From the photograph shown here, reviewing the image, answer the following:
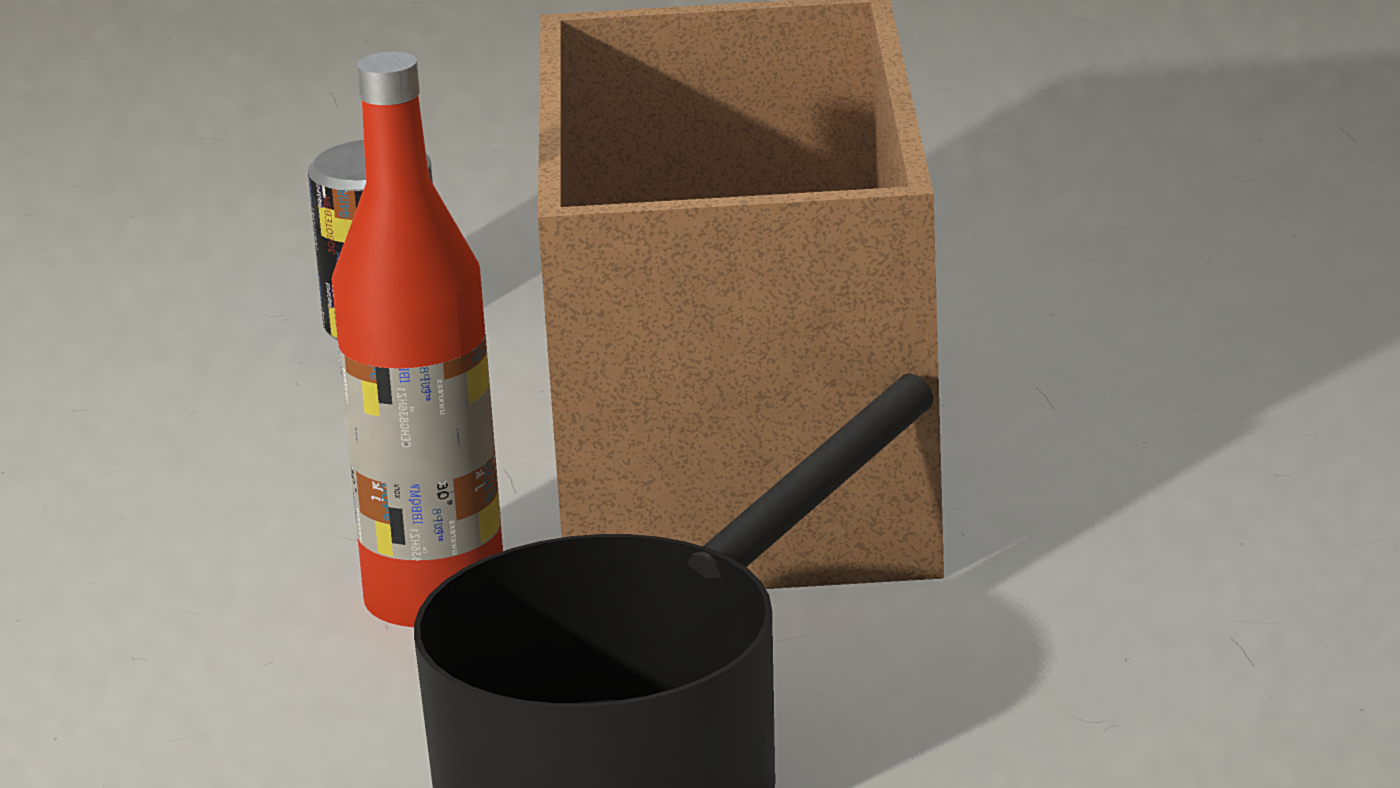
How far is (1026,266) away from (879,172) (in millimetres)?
216

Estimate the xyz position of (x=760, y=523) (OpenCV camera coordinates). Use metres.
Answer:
(0.030, 0.064, 1.936)

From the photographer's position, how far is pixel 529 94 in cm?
275.7

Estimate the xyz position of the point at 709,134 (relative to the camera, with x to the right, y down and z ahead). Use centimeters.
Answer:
(0.5, -15.0, 227.9)

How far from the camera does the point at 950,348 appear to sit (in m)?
2.341

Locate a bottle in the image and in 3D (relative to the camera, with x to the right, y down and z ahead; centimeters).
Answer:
(412, 364), at (-14.6, -1.5, 199.6)

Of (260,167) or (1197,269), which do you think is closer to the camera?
(1197,269)

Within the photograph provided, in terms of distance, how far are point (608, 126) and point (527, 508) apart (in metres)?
0.242

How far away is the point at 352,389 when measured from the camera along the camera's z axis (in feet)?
6.622

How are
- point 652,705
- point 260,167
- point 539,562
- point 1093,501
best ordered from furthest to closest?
point 260,167 > point 1093,501 > point 539,562 > point 652,705

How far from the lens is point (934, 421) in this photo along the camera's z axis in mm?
2041

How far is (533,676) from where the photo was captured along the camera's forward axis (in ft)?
6.429

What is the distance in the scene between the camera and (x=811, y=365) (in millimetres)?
2025

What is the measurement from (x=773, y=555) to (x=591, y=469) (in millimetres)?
108

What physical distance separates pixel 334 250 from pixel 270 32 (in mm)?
578

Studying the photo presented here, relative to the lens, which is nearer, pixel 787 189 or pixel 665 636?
pixel 665 636

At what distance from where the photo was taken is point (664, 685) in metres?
1.965

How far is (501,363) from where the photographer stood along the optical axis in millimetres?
2354
